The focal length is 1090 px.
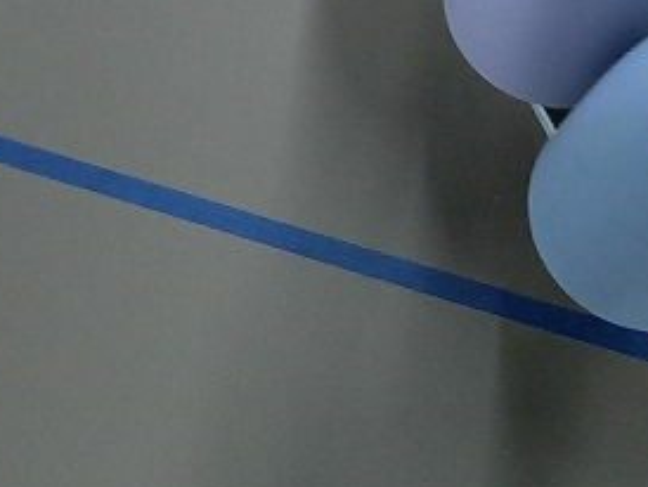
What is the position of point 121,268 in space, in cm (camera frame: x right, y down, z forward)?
(-7.6, 0.9, 42.7)

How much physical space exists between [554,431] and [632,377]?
0.035 meters

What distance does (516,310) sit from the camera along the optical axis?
0.400 meters

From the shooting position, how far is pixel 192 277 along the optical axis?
42.2 centimetres

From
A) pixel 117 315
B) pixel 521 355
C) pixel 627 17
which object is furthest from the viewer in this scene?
pixel 117 315

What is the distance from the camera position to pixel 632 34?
0.993 feet

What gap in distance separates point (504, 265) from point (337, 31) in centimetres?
11.4

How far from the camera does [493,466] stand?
392 mm

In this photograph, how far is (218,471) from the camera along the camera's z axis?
16.07 inches

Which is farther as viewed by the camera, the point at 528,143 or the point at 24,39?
the point at 24,39

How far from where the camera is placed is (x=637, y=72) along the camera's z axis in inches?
10.16

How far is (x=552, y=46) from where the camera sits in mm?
315

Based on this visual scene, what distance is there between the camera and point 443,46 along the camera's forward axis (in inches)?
16.60

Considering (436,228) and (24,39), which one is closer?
(436,228)

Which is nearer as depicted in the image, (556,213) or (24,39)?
(556,213)

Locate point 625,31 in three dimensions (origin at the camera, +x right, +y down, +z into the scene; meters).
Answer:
(0.086, -0.060, 0.301)

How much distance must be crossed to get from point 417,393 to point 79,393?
0.411 feet

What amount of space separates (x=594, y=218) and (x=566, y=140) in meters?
0.028

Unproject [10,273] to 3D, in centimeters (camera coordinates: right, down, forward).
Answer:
(-11.8, 1.1, 43.4)

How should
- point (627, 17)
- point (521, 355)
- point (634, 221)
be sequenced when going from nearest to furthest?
point (634, 221)
point (627, 17)
point (521, 355)

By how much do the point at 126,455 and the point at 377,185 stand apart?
0.134 meters

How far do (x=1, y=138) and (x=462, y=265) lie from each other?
0.616 ft

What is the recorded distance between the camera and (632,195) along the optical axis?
0.864 feet
